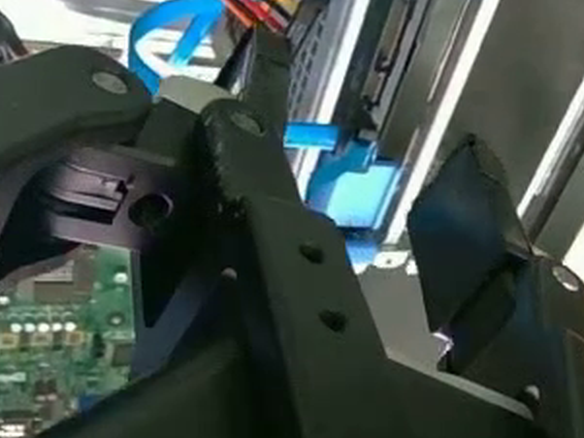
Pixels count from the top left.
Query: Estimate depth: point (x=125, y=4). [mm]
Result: 359 millimetres
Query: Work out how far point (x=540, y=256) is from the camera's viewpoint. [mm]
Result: 125 millimetres
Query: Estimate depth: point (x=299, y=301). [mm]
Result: 81 millimetres
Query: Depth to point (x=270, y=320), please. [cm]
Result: 7.8 centimetres
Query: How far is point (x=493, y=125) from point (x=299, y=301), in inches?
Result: 9.8 inches
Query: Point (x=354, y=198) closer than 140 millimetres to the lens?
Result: No
